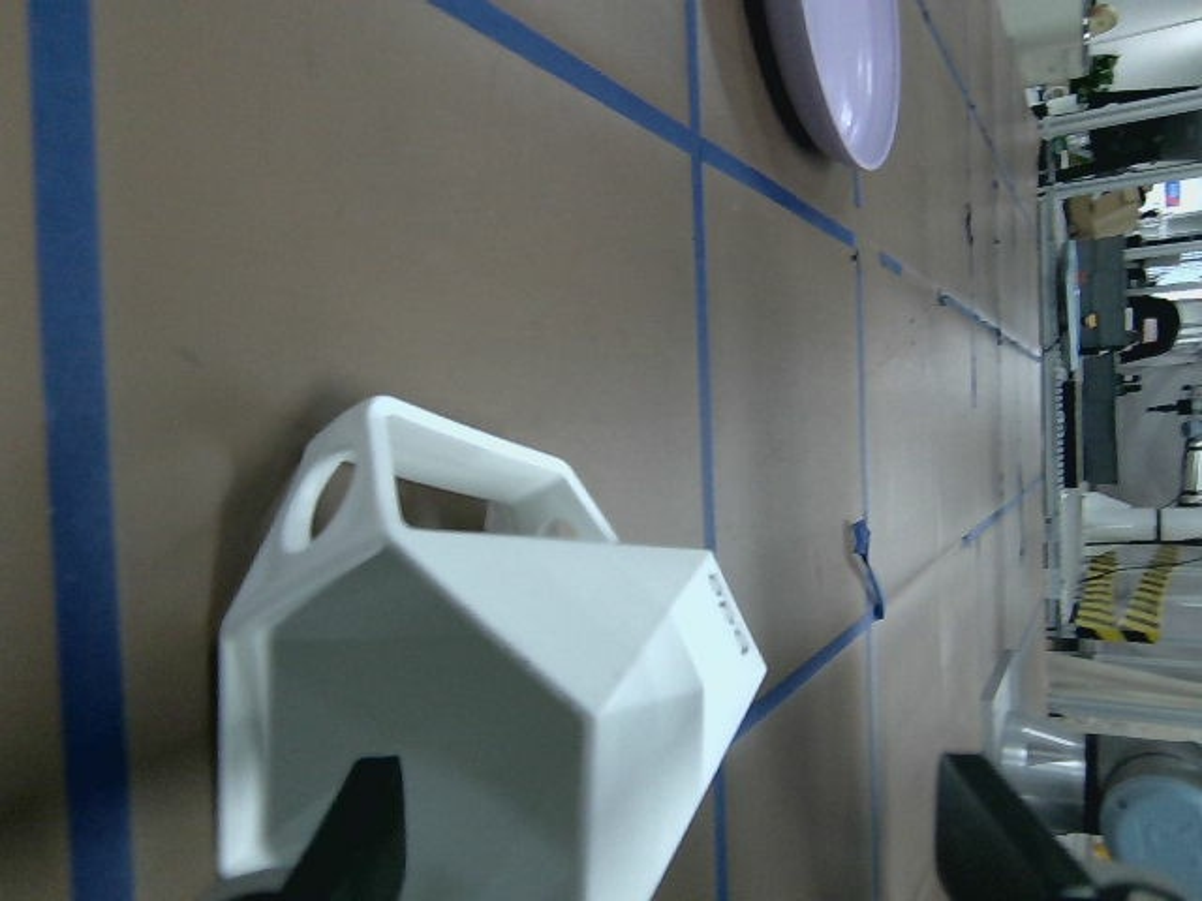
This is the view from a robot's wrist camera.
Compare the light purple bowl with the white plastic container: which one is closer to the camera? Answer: white plastic container
